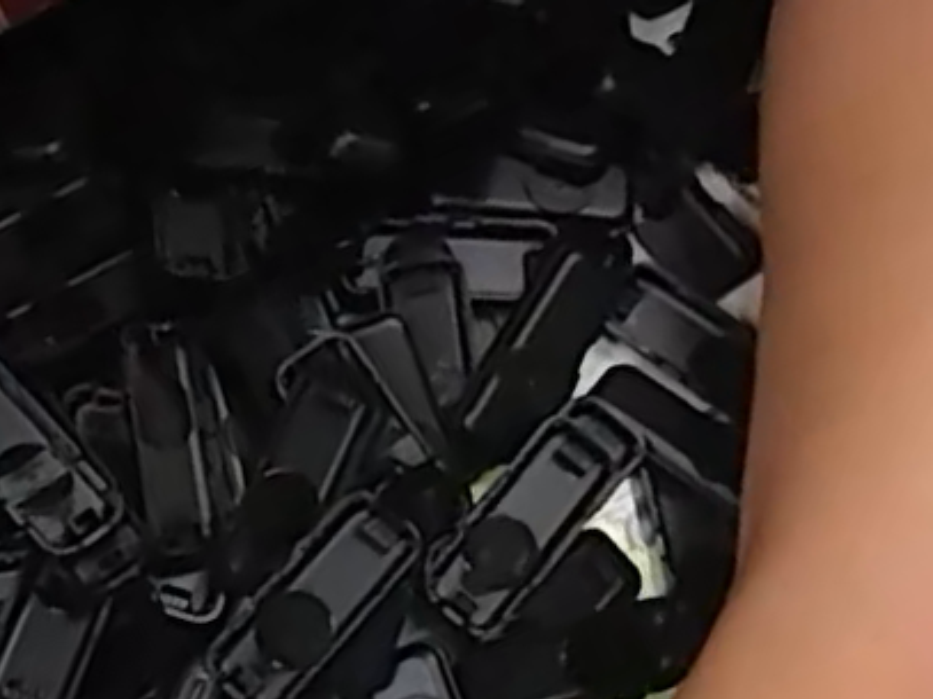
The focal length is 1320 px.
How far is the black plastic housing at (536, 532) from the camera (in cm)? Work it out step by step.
Edge pixels: (622, 415), (444, 616)
Real size: about 5.3 cm
Size in pixels = sqrt((622 - 444)^2 + (616 - 415)^2) = 268 px
Depth = focal length * real size / size in pixels = 1320 * 5.3 / 268 = 26.1 cm
